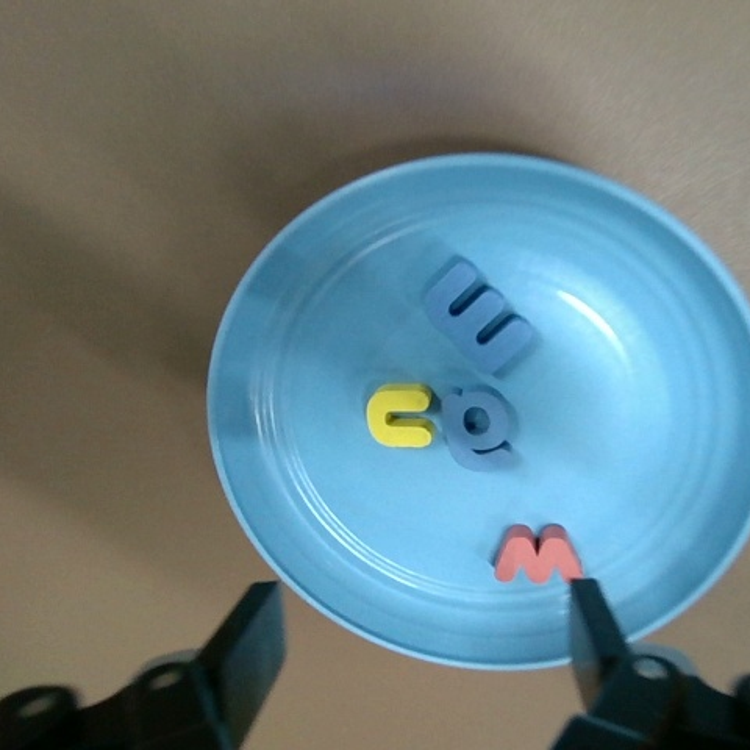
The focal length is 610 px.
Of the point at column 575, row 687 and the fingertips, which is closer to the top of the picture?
the fingertips
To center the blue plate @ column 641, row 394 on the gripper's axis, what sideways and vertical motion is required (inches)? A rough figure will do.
3 in right; 2 in up
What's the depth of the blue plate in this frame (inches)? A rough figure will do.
9 in
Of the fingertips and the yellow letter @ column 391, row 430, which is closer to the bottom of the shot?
the fingertips
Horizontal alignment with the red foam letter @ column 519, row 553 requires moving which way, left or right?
right
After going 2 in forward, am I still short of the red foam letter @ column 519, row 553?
yes
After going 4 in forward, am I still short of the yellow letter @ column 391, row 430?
no
